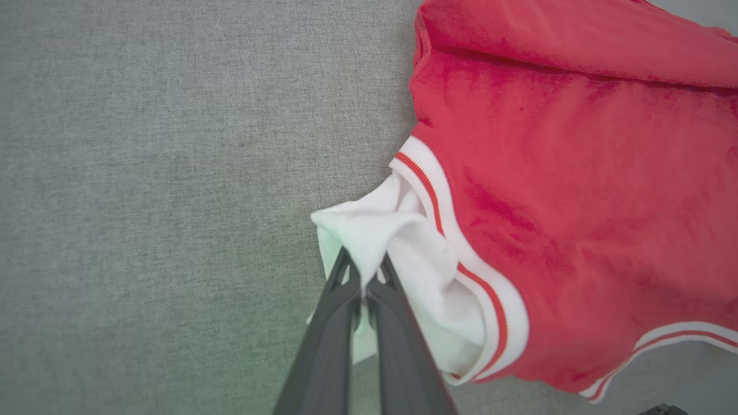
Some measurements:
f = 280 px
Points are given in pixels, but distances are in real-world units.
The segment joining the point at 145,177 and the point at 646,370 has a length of 287 millimeters.
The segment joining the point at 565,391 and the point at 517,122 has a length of 145 millimeters.
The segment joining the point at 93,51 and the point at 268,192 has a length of 123 millimeters.
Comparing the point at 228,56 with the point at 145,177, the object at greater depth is the point at 228,56.
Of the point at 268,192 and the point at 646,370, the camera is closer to the point at 268,192.
